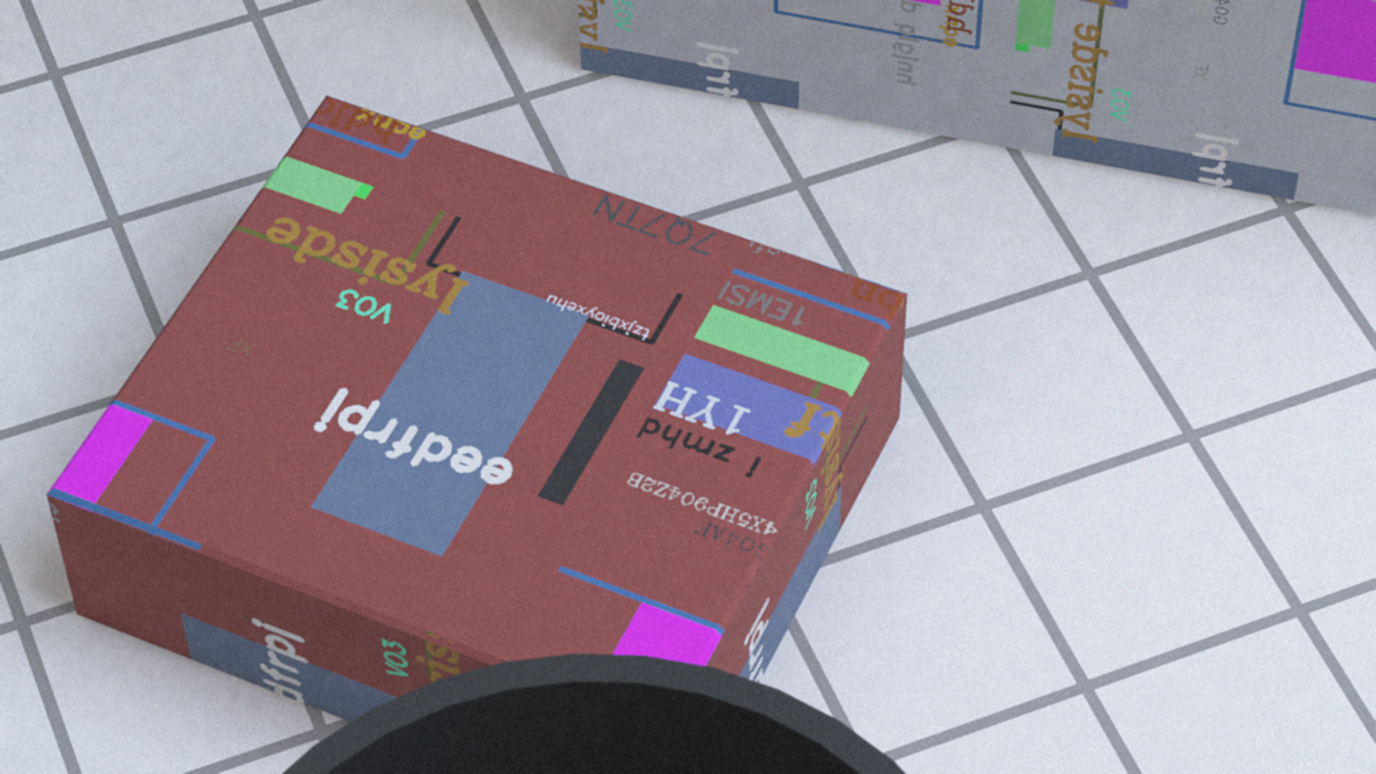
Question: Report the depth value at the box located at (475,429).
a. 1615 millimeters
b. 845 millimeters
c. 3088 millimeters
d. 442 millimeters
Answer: d

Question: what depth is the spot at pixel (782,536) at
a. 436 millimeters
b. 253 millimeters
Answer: a

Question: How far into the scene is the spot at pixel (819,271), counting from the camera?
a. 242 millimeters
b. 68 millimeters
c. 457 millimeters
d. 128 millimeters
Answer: c

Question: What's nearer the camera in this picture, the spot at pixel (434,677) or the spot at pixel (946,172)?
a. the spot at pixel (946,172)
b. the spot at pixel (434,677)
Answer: b

